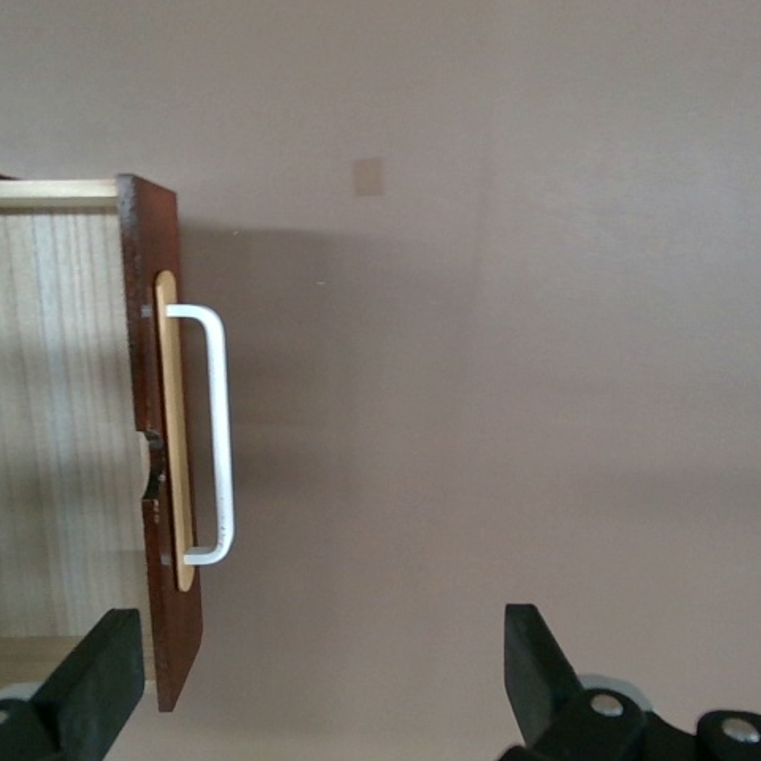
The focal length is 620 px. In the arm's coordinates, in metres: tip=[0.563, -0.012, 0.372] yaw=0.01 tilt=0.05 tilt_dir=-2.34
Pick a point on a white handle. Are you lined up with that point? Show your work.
White handle: at (198, 555)
Going straight down, the gripper lands at: (361, 364)
Error right in the picture ≈ -0.104 m
Error up in the picture ≈ -0.102 m
Picture right, in the arm's axes = (cos(yaw), sin(yaw)) = (cos(0.01), sin(0.01)) = (1.000, 0.010)
Picture up, in the arm's axes = (-sin(yaw), cos(yaw)) = (-0.010, 1.000)
Move = error right × picture right + error up × picture up = -0.104 × (1.000, 0.010) + (-0.102) × (-0.010, 1.000) = (-0.103, -0.103) m
Target = tip + move = (0.563, -0.012) + (-0.103, -0.103) = (0.460, -0.115) m
Length of the move = √((-0.103)² + (-0.103)²) = 0.146 m
Lined up (within 0.02 m)? 0.146 ≥ 0.02, so no
